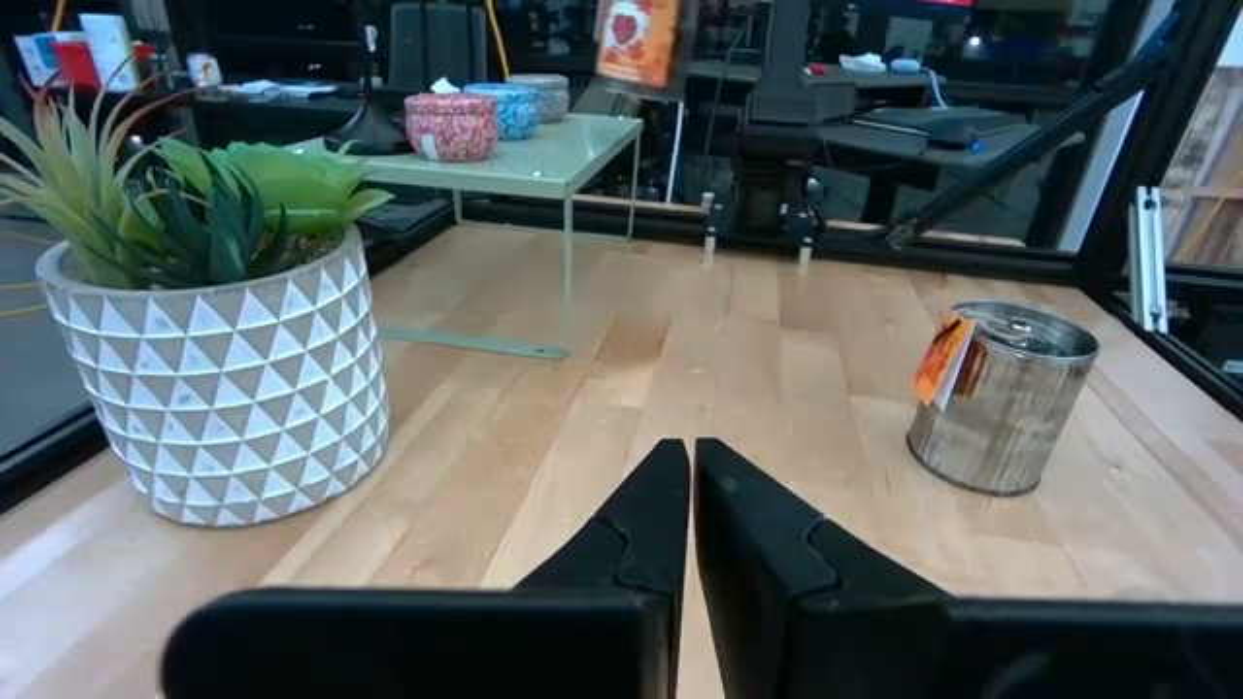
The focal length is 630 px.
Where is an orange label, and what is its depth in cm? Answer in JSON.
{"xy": [624, 45], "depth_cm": 50.2}
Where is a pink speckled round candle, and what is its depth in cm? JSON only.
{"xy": [451, 119], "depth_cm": 41.5}
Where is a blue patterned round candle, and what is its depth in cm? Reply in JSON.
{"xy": [515, 98], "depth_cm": 51.2}
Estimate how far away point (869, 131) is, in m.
1.14
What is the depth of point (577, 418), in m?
0.40
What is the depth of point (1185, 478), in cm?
37.5
